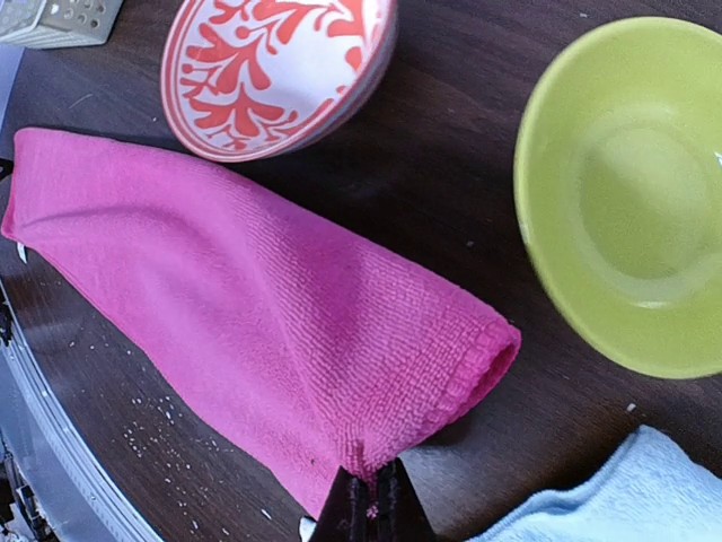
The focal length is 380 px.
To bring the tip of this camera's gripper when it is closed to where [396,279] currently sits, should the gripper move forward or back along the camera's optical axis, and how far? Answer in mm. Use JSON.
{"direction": "forward", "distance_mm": 22}

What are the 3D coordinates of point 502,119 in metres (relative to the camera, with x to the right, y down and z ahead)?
(0.059, -0.065, 0.150)

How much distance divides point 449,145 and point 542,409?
4.93 inches

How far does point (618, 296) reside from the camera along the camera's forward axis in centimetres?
12.5

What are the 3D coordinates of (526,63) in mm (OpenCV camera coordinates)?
(71, -91, 143)

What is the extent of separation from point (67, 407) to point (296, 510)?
0.342 meters

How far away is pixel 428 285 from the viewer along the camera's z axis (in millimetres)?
110

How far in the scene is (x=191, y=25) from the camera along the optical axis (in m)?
0.147

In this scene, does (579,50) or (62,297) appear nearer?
(579,50)

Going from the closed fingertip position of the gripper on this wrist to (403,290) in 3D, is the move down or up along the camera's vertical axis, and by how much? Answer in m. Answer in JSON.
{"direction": "up", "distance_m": 0.048}

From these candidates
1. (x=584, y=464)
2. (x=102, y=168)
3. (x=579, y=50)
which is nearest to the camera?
(x=579, y=50)

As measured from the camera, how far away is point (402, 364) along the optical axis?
3.74 inches

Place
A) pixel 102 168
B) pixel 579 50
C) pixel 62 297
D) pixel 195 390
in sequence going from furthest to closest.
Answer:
pixel 62 297 > pixel 102 168 > pixel 195 390 > pixel 579 50

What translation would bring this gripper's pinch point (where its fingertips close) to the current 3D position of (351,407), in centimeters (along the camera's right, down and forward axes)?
(-0.5, -2.0, 0.0)

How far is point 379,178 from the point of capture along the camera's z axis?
0.173 metres

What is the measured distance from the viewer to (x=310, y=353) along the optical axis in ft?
0.344

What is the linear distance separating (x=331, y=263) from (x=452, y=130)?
8.4 cm

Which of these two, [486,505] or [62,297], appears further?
[62,297]

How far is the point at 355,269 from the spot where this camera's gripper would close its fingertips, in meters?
0.062

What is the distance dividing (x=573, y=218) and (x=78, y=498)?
26.00 inches

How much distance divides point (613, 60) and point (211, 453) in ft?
1.021

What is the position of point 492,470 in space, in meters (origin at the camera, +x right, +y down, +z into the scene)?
(0.062, 0.098, 0.163)

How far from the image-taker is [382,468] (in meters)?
0.084

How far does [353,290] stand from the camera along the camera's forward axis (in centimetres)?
11.5

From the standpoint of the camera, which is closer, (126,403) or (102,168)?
(102,168)

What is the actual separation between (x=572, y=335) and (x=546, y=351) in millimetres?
13

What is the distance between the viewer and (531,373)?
154 mm
